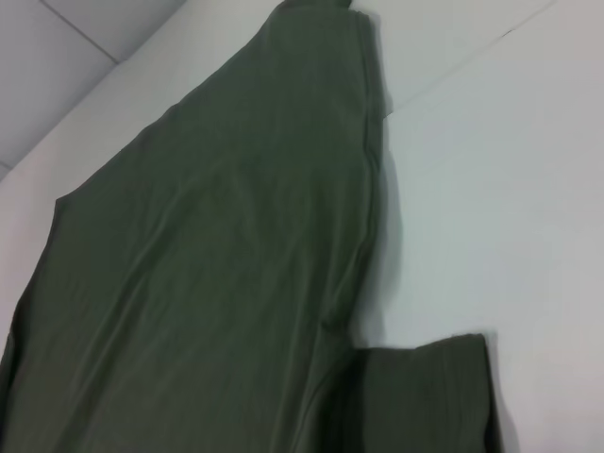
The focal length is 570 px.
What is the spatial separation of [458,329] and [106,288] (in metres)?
0.389

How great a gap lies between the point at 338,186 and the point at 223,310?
115 millimetres

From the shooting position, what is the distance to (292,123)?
46.5cm

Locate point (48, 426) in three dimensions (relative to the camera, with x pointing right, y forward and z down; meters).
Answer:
(-0.215, 0.478, 0.163)

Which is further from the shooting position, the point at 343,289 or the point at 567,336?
the point at 343,289

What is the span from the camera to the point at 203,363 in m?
0.373

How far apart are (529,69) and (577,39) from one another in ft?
0.087

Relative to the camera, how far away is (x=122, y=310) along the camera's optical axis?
1.638ft

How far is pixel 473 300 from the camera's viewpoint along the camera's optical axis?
0.859 feet

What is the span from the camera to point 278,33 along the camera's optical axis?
1.901 feet

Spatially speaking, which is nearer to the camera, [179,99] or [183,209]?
[183,209]

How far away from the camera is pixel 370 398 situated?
0.265m

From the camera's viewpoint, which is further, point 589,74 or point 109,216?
point 109,216

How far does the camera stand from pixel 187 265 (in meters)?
0.461

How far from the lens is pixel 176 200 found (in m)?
0.543

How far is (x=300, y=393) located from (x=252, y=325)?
0.073 meters

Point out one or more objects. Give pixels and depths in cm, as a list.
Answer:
- sleeve (425, 397): 24.7 cm

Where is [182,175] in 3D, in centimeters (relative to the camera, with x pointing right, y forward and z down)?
(-12.3, 56.6, -5.4)
